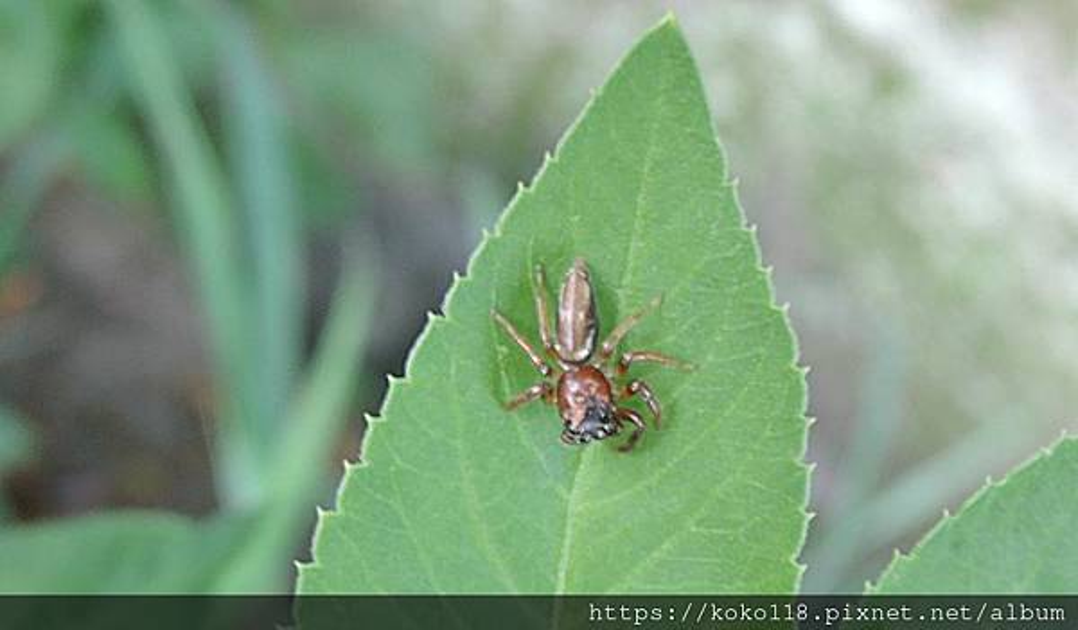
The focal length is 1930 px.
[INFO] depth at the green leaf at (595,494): 3 inches.
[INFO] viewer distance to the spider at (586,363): 3 inches.
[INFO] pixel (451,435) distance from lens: 3 inches.
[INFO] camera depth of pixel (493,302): 3 inches.
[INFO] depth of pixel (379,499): 3 inches.
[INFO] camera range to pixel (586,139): 3 inches.
